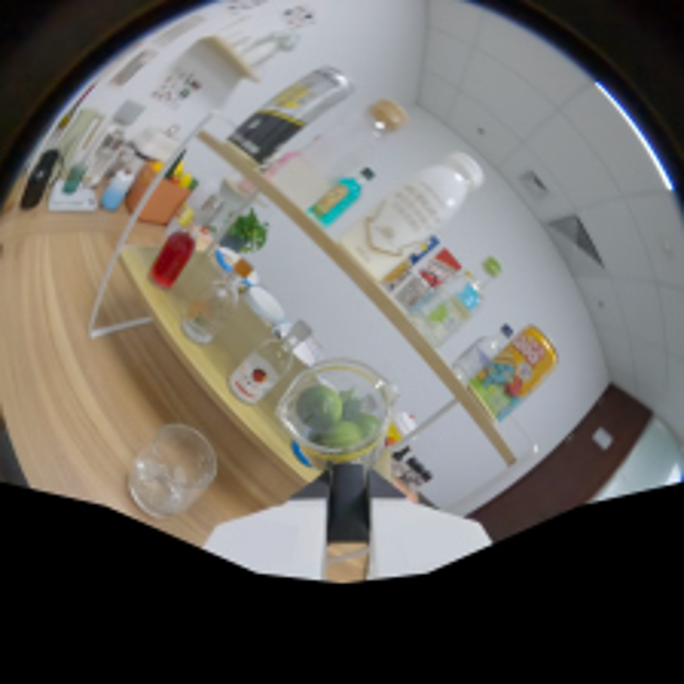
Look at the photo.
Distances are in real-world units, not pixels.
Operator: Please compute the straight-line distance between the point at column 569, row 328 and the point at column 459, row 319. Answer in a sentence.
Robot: The distance from the point at column 569, row 328 to the point at column 459, row 319 is 2.58 m.
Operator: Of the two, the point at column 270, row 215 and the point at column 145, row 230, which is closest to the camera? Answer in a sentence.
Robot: The nearer to the camera, of the point at column 270, row 215 and the point at column 145, row 230, is the point at column 145, row 230.
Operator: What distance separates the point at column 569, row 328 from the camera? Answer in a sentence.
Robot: The camera is separated from the point at column 569, row 328 by 1.80 m.
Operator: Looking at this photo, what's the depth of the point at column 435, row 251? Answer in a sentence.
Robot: Looking through the camera, the point at column 435, row 251 is about 1.85 m away.
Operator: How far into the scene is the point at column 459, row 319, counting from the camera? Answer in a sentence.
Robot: The point at column 459, row 319 sits 0.21 m from the camera.
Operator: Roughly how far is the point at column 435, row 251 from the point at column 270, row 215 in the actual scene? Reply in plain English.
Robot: Straight-line distance, the point at column 435, row 251 to the point at column 270, row 215: 1.34 m.
